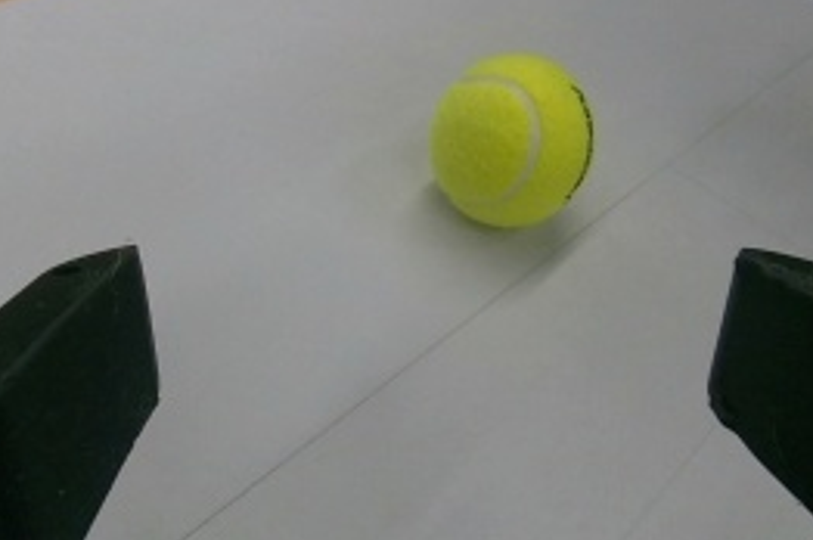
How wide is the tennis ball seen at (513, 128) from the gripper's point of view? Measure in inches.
2.3 inches wide.
